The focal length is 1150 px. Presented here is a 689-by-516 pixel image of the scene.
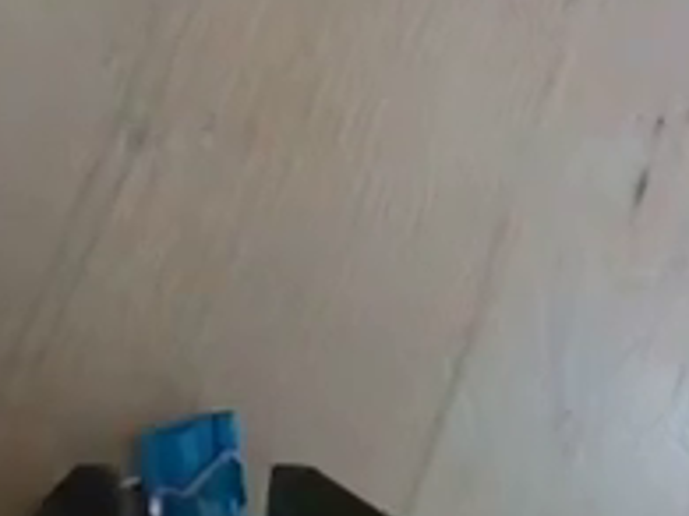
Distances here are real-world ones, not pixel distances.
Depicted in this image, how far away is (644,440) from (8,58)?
0.086 metres

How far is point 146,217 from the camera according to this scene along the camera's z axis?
0.368 ft

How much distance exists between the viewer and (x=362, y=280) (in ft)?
0.410

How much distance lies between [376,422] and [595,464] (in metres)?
0.030

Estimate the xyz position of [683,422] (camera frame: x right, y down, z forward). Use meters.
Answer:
(0.039, 0.020, 0.148)

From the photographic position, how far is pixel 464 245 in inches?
5.21

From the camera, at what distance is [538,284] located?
137 mm

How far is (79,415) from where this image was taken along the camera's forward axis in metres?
0.108

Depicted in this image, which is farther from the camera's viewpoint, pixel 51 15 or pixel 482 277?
pixel 482 277

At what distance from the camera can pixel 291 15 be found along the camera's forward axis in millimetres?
122

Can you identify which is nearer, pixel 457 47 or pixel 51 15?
pixel 51 15

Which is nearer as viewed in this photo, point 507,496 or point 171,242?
point 171,242

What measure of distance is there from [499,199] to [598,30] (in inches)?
0.95

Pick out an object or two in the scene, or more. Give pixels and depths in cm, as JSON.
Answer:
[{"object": "blue clip", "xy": [192, 510], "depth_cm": 10.9}]

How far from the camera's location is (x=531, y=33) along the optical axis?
13.8 centimetres

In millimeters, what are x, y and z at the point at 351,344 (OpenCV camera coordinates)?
(0, 9, 124)

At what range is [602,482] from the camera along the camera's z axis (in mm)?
141

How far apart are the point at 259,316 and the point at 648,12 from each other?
0.203 ft
